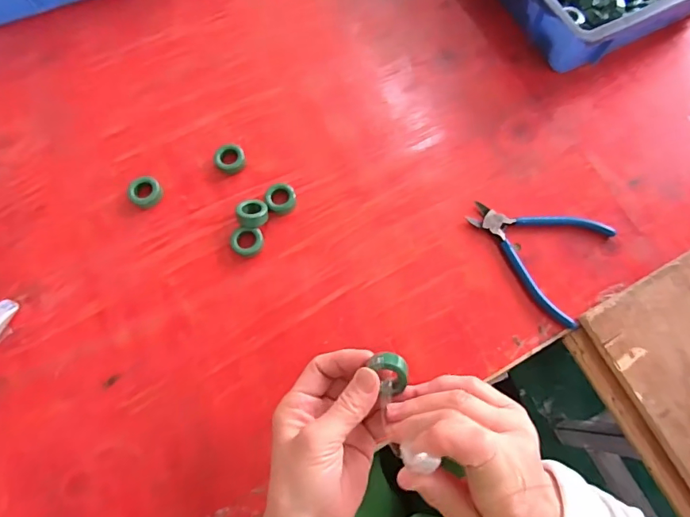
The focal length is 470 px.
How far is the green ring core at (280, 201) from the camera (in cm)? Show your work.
Opposite edges: (280, 182), (280, 215)
Actual size ≈ 3.4 cm
Size in pixels = 215 − 182 = 33 px
Distance from the camera = focal length × actual size ÷ size in pixels = 470 × 3.4 ÷ 33 = 48.4 cm
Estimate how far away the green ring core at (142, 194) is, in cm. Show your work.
Opposite edges: (126, 192), (163, 192)
Actual size ≈ 3.7 cm
Size in pixels = 163 − 126 = 37 px
Distance from the camera = focal length × actual size ÷ size in pixels = 470 × 3.7 ÷ 37 = 47.0 cm
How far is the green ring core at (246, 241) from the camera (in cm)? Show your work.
Opposite edges: (229, 242), (264, 242)
Actual size ≈ 3.4 cm
Size in pixels = 264 − 229 = 35 px
Distance from the camera = focal length × actual size ÷ size in pixels = 470 × 3.4 ÷ 35 = 45.7 cm
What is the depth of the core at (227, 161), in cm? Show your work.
Opposite edges: (213, 160), (246, 160)
Actual size ≈ 3.5 cm
Size in pixels = 246 − 213 = 33 px
Distance from the camera = focal length × actual size ÷ size in pixels = 470 × 3.5 ÷ 33 = 49.8 cm
